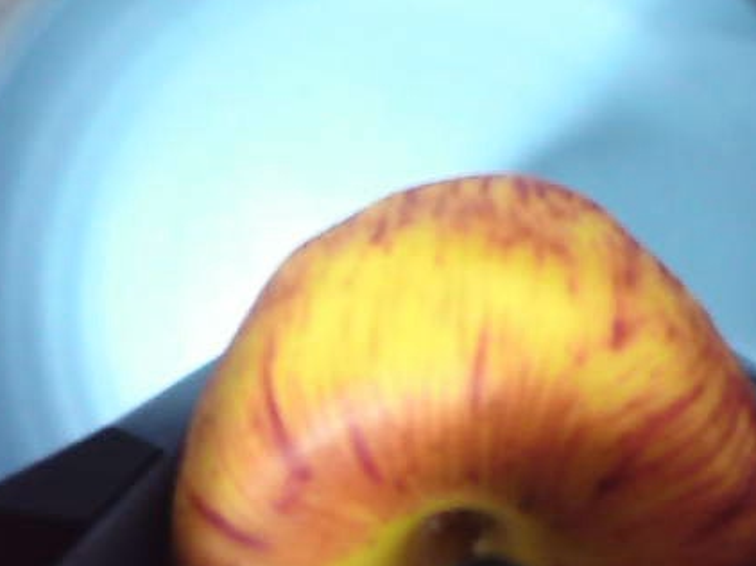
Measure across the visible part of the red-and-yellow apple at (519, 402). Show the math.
Real size: about 6.3 cm
Edges: (201, 402), (755, 402)
Apparent size = 755 - 201 = 554 px
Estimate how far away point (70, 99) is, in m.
0.177
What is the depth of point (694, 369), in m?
0.086
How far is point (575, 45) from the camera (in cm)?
17.8
